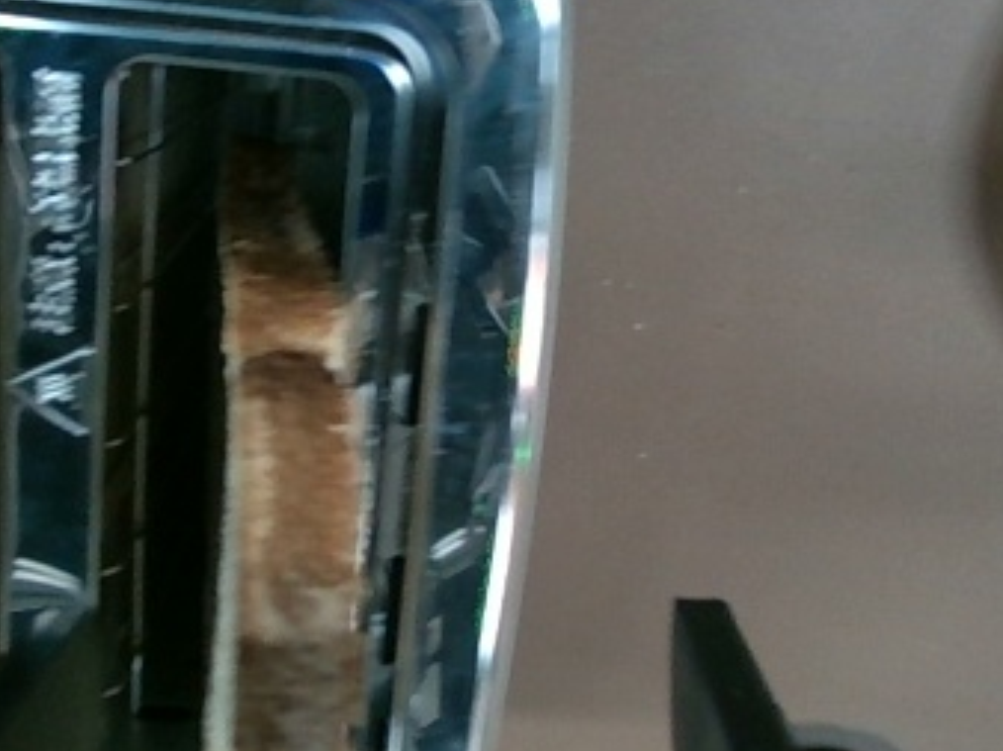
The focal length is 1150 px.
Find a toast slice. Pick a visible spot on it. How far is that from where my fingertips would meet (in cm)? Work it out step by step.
Where the fingertips would meet: pixel (388, 643), depth: about 16.4 cm
Toast slice: pixel (289, 642), depth: about 14.4 cm
Forward = object depth - fingertip depth = 14.4 - 16.4 = -2.0 cm
Right of the fingertips: about -1.1 cm
Down from the fingertips: about -0.8 cm
Total distance = sqrt(forward^2 + right^2 + down^2) = sqrt((-2.0)^2 + (-1.1)^2 + (-0.8)^2) = 2.4 cm
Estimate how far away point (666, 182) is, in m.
0.363
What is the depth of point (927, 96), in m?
0.359
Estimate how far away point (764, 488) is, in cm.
38.8
